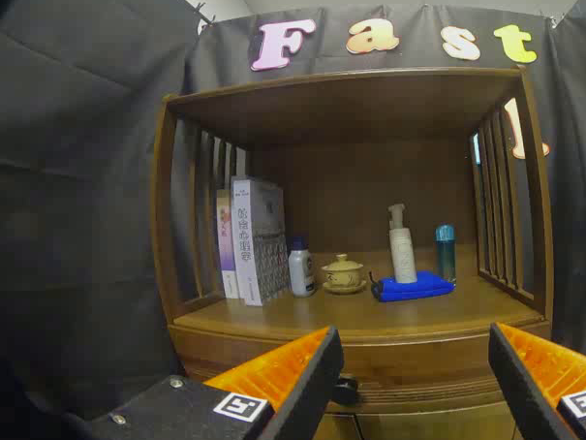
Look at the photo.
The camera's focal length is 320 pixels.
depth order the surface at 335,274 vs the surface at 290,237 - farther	surface at 290,237
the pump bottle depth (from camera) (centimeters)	59.4
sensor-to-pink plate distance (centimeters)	no pink plate in this image
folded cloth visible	true
